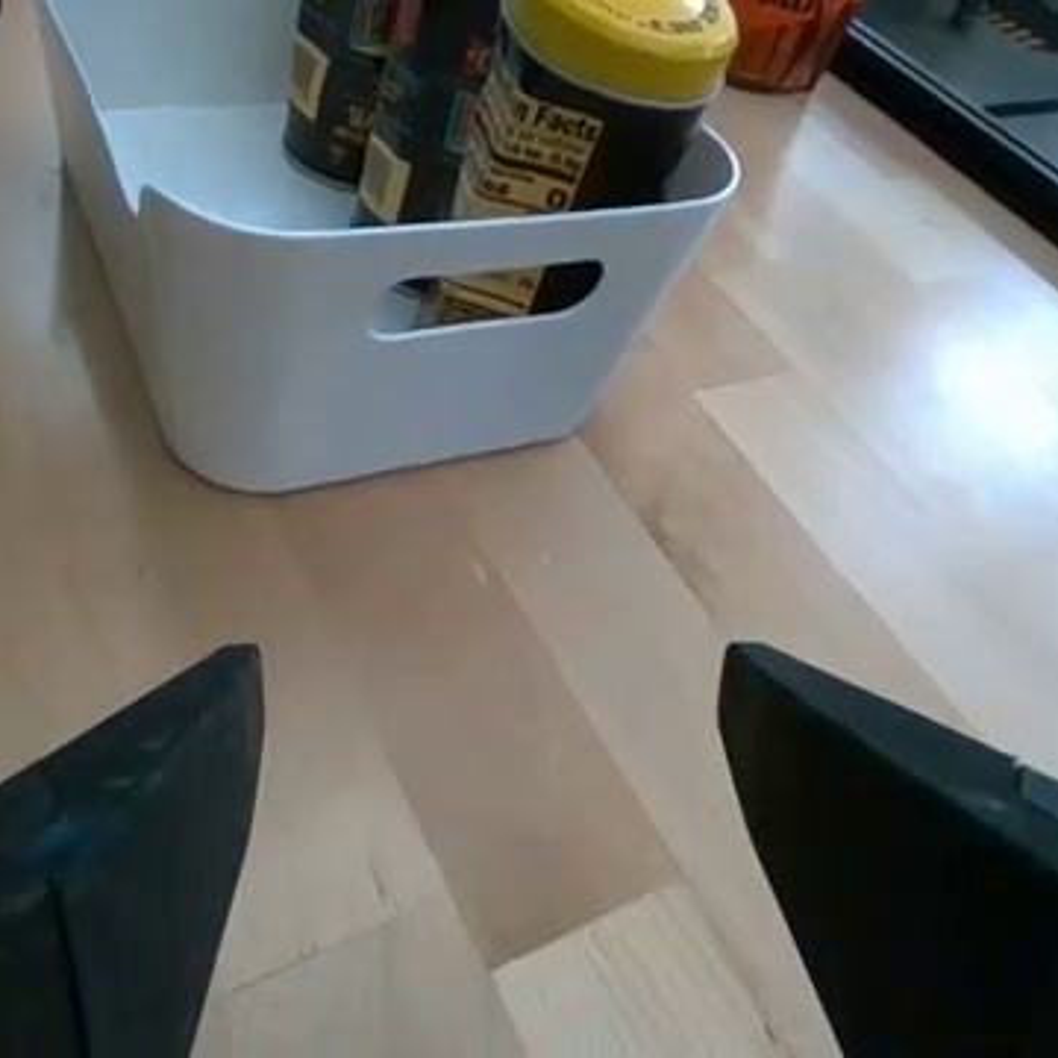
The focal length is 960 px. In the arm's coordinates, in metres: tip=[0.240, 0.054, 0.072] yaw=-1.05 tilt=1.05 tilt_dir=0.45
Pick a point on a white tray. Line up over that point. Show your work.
White tray: pixel (312, 395)
Spot straight below the gripper: (413, 931)
Error right in the image ~ -0.028 m
Error up in the image ~ 0.097 m
Image right, in the arm's axes = (cos(yaw), sin(yaw)) = (cos(-1.05), sin(-1.05)) = (0.498, -0.867)
Image up, in the arm's axes = (-sin(yaw), cos(yaw)) = (0.867, 0.498)
Move = error right * image right + error up * image up = -0.028 * (0.498, -0.867) + 0.097 * (0.867, 0.498) = (0.070, 0.073) m
Goal = tip + move = (0.240, 0.054) + (0.070, 0.073) = (0.310, 0.127) m
Length of the move = sqrt(0.070**2 + 0.073**2) = 0.101 m
Lined up before the move (within 0.02 m)? 0.101 >= 0.02, so no
